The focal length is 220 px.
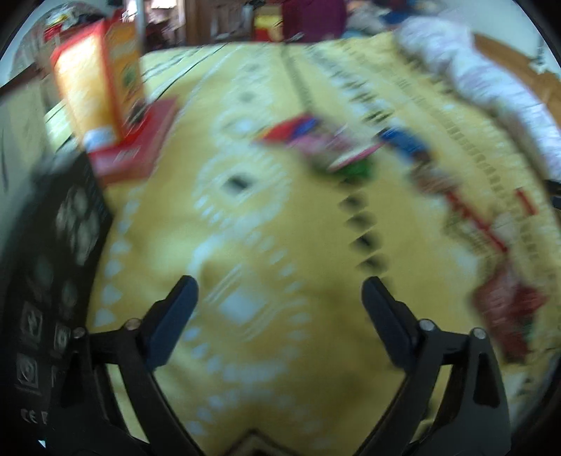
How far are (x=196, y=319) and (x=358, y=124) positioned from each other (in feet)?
1.006

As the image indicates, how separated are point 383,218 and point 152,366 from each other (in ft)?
0.585

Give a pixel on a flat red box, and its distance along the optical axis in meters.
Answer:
(131, 147), 0.180 meters

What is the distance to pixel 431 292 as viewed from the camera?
0.402 ft

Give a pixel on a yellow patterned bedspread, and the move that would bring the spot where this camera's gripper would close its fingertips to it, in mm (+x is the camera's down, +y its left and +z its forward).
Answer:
(245,224), offset (-34, 22, 17)

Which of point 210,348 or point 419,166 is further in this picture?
point 419,166

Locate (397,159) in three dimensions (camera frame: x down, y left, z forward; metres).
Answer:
(-0.078, -0.146, 0.223)

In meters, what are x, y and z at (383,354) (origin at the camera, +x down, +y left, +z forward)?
(0.076, -0.062, 0.096)

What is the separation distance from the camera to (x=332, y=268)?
0.434 feet

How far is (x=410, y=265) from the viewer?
136 mm

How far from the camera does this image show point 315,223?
15.4 centimetres

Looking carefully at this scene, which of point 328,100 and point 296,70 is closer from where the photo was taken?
point 328,100

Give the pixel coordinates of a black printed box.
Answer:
[52, 280]

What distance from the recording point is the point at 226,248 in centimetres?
13.6

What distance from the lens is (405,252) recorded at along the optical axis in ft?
0.468

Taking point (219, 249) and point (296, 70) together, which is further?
point (296, 70)

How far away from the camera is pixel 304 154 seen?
203mm

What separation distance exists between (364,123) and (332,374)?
312 mm

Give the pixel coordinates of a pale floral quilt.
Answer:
[491,81]

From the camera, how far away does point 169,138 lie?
0.701ft

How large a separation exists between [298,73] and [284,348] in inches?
20.50
